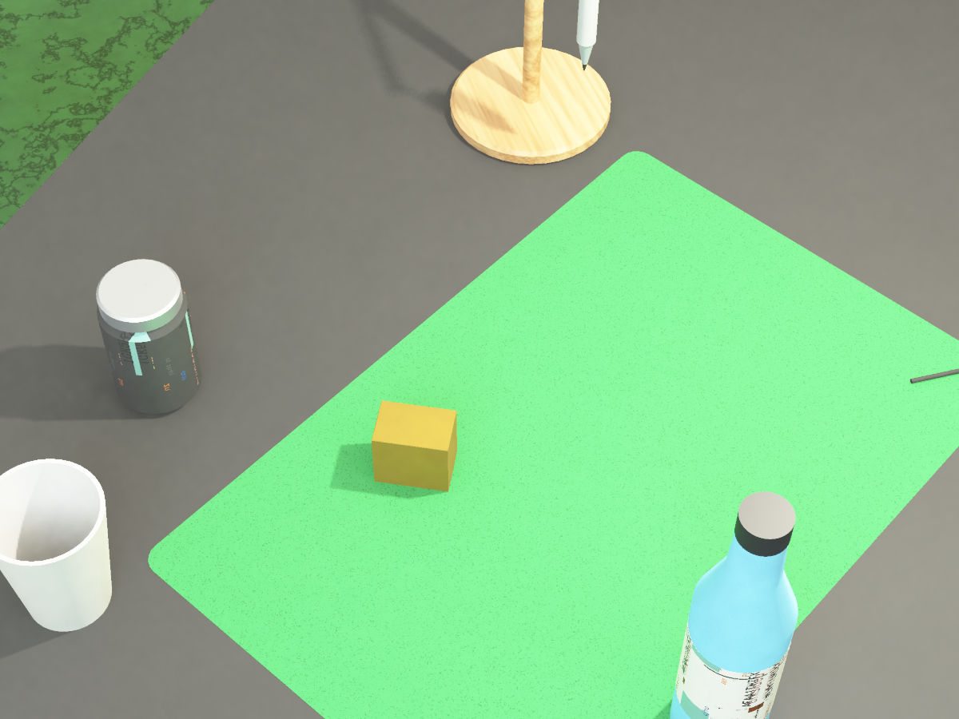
Of the jar seen at (148, 336) and the bottle seen at (740, 620), the camera is farther from the jar.
From the viewpoint of this photo, the block seen at (415, 446) is 116 cm away.
The image puts the cup seen at (49, 529) at a depth of 113 cm.
